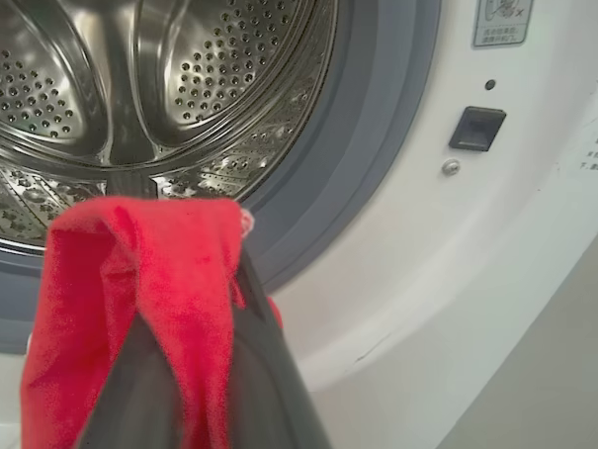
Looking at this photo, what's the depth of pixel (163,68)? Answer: 0.484 metres.
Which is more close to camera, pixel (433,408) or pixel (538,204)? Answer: Pixel (538,204).
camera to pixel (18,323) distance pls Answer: 0.252 metres.
